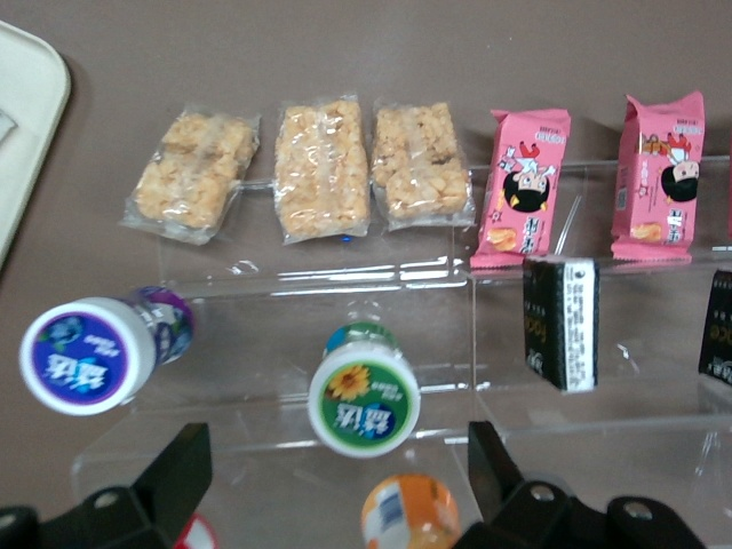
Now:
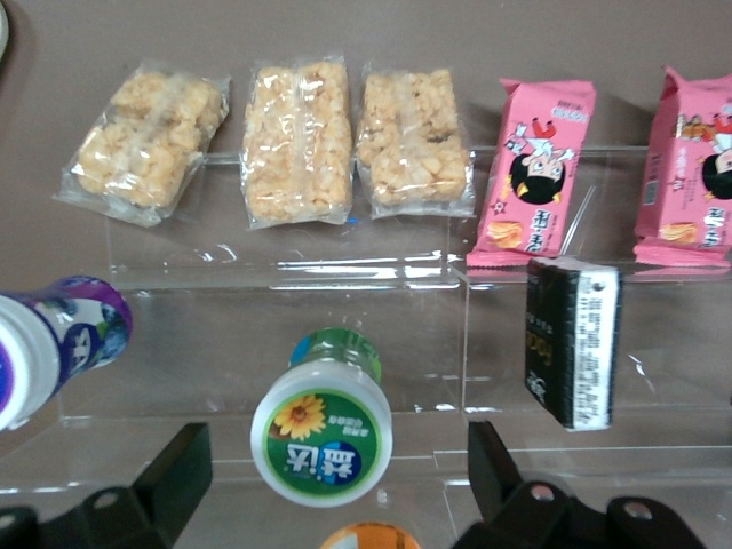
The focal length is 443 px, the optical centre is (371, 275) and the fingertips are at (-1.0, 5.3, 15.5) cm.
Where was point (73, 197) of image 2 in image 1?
[134, 222]
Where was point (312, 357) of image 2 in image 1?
[353, 339]
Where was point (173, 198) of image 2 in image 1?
[217, 220]
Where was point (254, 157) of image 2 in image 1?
[285, 182]
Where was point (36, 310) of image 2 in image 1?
[136, 310]
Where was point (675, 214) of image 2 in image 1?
[642, 216]
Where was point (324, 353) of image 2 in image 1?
[362, 337]
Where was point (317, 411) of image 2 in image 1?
[364, 378]
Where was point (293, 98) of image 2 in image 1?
[317, 132]
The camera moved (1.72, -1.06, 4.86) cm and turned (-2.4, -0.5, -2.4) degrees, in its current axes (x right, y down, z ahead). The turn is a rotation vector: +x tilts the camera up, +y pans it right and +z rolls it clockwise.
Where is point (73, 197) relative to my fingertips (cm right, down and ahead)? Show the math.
In image 1: (134, 222)
Lens distortion: small
Corrected for the turn = (134, 222) rotated by (2.4, 0.5, 2.4) degrees = (140, 194)
Disparity in x = 140 − 73 = 67 px
Pixels from centre = 140 − 371 = -231 px
Depth = (focal length × move right − pixels from centre × move ahead) ÷ disparity = (443 × 1.72 − (-231) × 4.86) ÷ 67 = (761.96 − (-1122.66)) ÷ 67 = 1884.62 ÷ 67 = 28.1 cm
Right of the camera ≈ -19.1 cm
Down from the camera ≈ -5.0 cm
From the fingertips = (right, down, depth) − fingertips = (-19.1, -5.0, 28.1) − (-1.0, 5.3, 15.5) = (-18.1, -10.3, 12.6) cm
If I closed now, would that point be between the fingertips? no
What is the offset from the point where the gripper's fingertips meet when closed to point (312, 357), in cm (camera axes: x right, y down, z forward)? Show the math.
In image 1: (353, 339)
Lens distortion: small
Corrected for the turn = (353, 339) rotated by (2.4, 0.5, 2.4) degrees = (355, 319)
Disparity in x = 355 − 312 = 43 px
Pixels from centre = 355 − 371 = -16 px
Depth = (focal length × move right − pixels from centre × move ahead) ÷ disparity = (443 × 1.72 − (-16) × 4.86) ÷ 43 = (761.96 − (-77.76)) ÷ 43 = 839.72 ÷ 43 = 19.5 cm
Right of the camera = (x − centre x) × depth ÷ focal length = (312 − 371) × 19.5 ÷ 443 = -2.6 cm
Down from the camera = (y − centre y) × depth ÷ focal length = (357 − 275) × 19.5 ÷ 443 = 3.6 cm
From the fingertips = (right, down, depth) − fingertips = (-2.6, 3.6, 19.5) − (-1.0, 5.3, 15.5) = (-1.6, -1.7, 4.0) cm
If I closed now, would that point be between the fingertips? no
